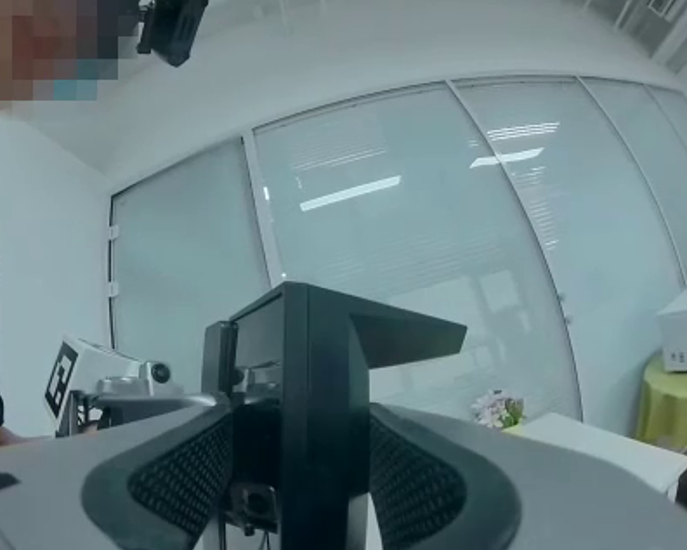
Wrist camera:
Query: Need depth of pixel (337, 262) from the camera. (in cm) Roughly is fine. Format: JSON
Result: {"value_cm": 102}
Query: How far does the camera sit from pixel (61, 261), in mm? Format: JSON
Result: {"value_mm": 768}
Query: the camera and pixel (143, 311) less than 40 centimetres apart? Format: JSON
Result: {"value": false}
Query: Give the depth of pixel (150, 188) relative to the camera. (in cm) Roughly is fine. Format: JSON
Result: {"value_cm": 112}
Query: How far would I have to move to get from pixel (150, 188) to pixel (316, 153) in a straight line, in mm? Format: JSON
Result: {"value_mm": 908}
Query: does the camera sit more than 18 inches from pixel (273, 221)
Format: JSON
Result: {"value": true}
